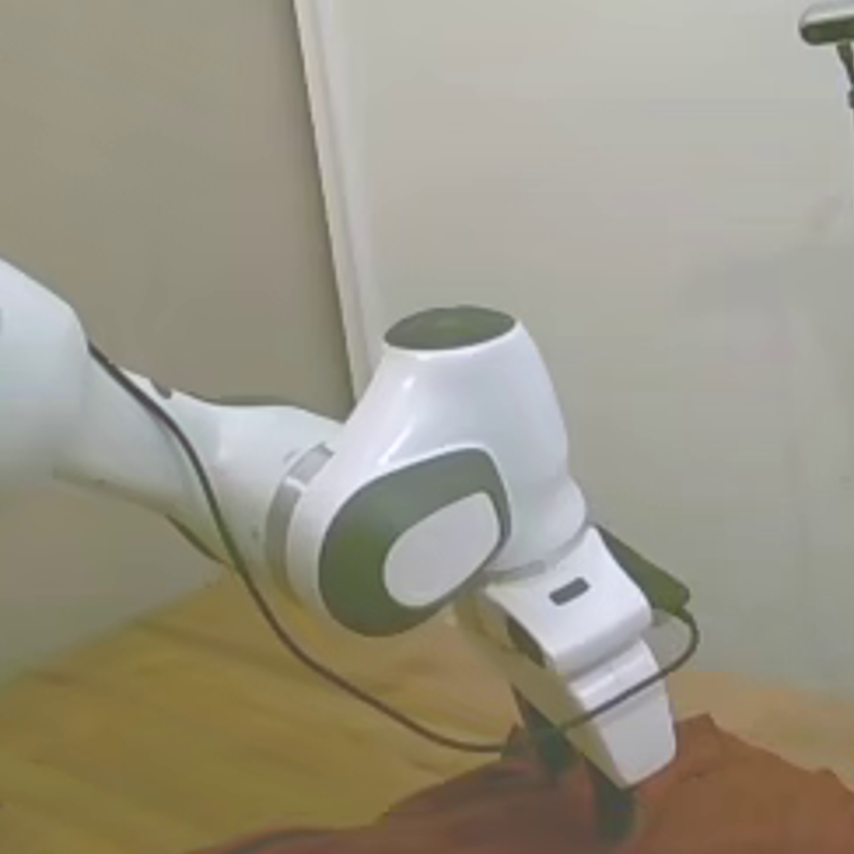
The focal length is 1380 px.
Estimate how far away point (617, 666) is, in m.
0.716
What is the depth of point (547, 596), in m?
0.726
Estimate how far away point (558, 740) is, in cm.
87.2
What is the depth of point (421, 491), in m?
0.654
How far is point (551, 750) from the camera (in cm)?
87.3
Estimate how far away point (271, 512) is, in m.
0.679
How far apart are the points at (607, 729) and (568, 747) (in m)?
0.172
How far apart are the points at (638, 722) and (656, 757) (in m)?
0.026
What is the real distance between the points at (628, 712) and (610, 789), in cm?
10.4
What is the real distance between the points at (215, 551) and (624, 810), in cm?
29.2
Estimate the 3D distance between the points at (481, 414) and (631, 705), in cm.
17.3
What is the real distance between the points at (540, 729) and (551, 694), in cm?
9.4
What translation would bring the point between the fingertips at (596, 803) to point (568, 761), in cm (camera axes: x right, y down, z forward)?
-1.6, -2.2, 1.9
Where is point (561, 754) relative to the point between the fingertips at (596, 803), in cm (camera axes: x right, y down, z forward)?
-2.1, -2.7, 1.4
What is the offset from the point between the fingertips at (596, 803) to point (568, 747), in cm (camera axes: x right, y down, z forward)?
-1.6, -3.2, 1.5
